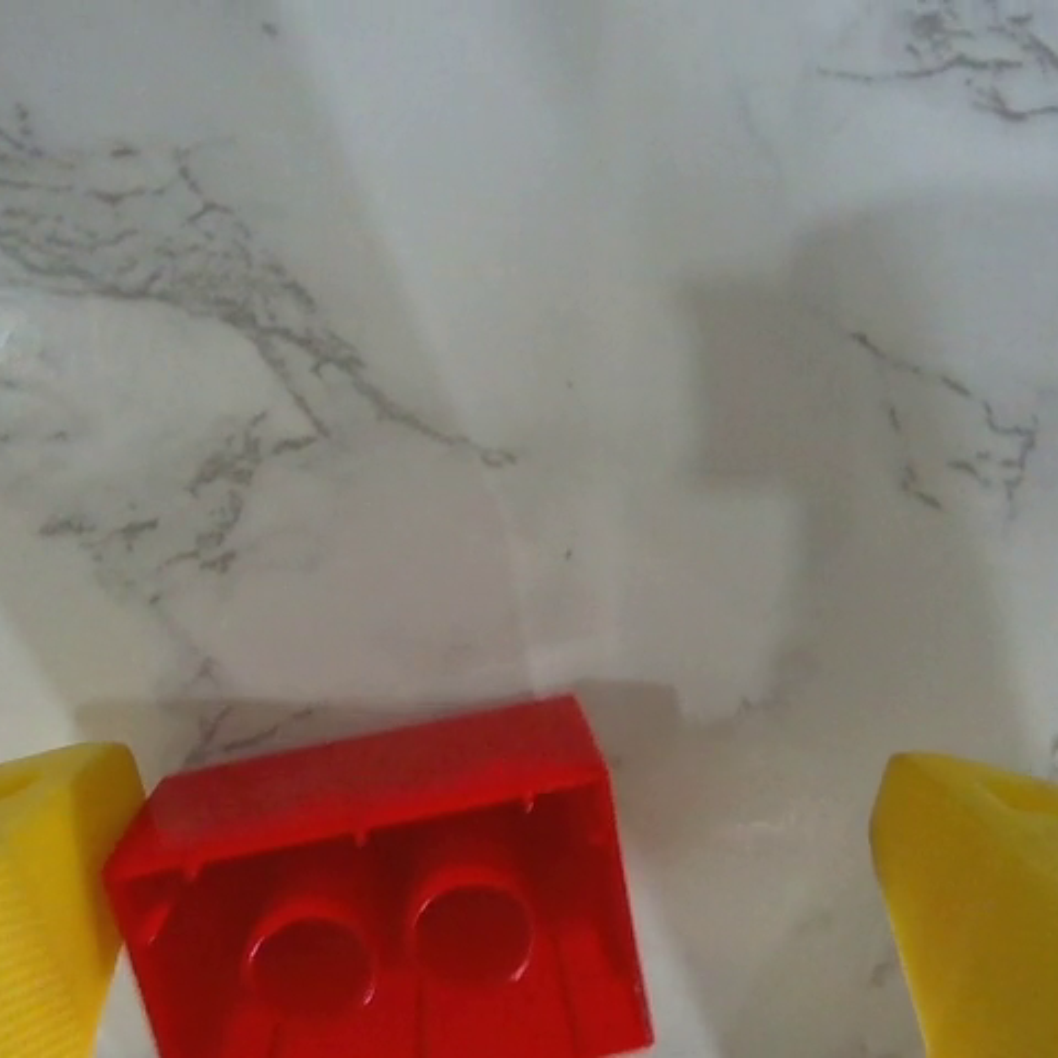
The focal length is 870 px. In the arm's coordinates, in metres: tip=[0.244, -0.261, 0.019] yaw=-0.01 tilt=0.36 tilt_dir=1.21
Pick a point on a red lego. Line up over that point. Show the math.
Red lego: at (382, 904)
Where the gripper would land: (508, 794)
Error right in the image ≈ -0.013 m
Error up in the image ≈ -0.006 m
Image right, in the arm's axes = (cos(yaw), sin(yaw)) = (cos(-0.01), sin(-0.01)) = (1.000, -0.010)
Image up, in the arm's axes = (-sin(yaw), cos(yaw)) = (0.010, 1.000)
Move = error right × image right + error up × image up = -0.013 × (1.000, -0.010) + (-0.006) × (0.010, 1.000) = (-0.013, -0.006) m
Target = tip + move = (0.244, -0.261) + (-0.013, -0.006) = (0.231, -0.267) m
Length of the move = √((-0.013)² + (-0.006)²) = 0.014 m
Lined up before the move (within 0.02 m)? 0.014 < 0.02, so yes
